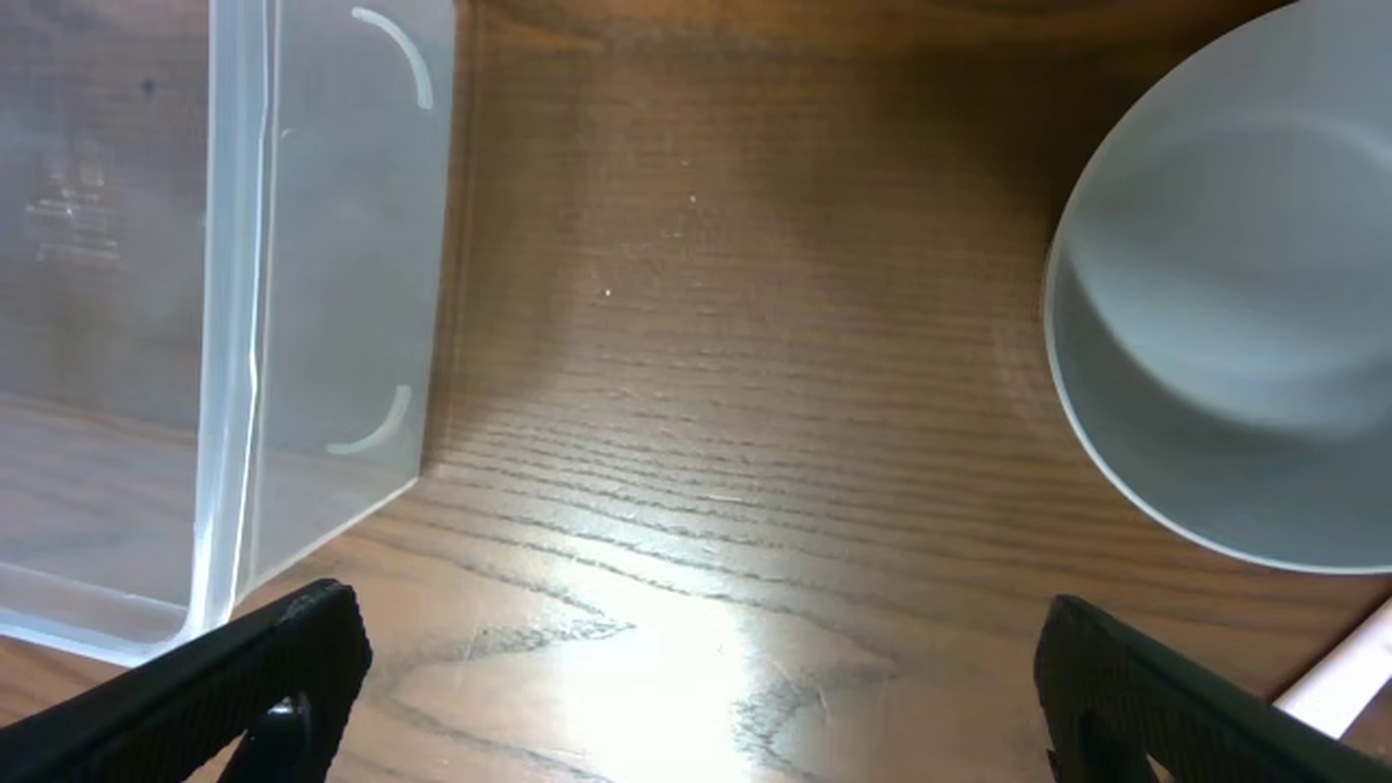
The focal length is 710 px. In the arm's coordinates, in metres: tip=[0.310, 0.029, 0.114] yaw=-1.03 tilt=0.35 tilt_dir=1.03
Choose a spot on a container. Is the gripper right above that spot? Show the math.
Container: pixel (225, 127)
Where the gripper would land: (761, 452)
Offset right in the picture ≈ -0.106 m
Offset up in the picture ≈ 0.082 m
Picture right, in the arm's axes = (cos(yaw), sin(yaw)) = (cos(-1.03), sin(-1.03)) = (0.515, -0.857)
Picture up, in the arm's axes = (-sin(yaw), cos(yaw)) = (0.857, 0.515)
Move = offset right · picture right + offset up · picture up = -0.106 · (0.515, -0.857) + 0.082 · (0.857, 0.515) = (0.016, 0.133) m
Goal = tip + move = (0.310, 0.029) + (0.016, 0.133) = (0.326, 0.162) m
Length of the move = √(0.016² + 0.133²) = 0.134 m
Lined up (within 0.02 m)? 0.134 ≥ 0.02, so no
